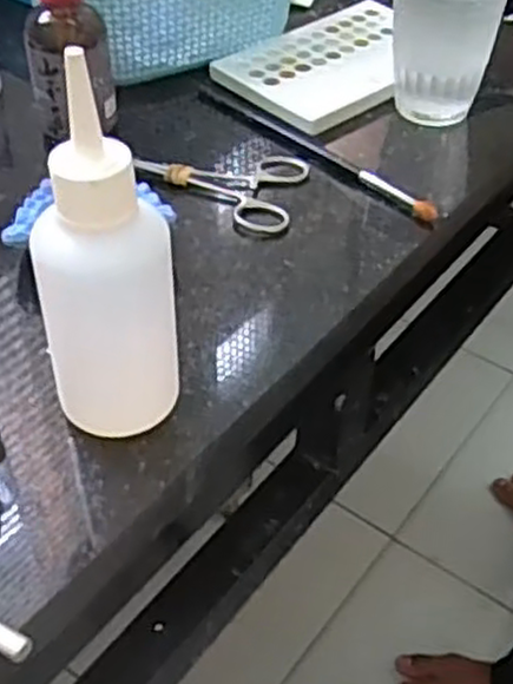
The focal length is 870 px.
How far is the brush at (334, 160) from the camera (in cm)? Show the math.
Edges: (199, 88), (440, 219)
True span across the line of sight ~ 15.5 cm
Apparent span = sqrt((440 - 199)**2 + (219 - 88)**2) = 274 px
Distance from the camera = focal length * true span / apparent span = 870 * 15.5 / 274 = 49.2 cm
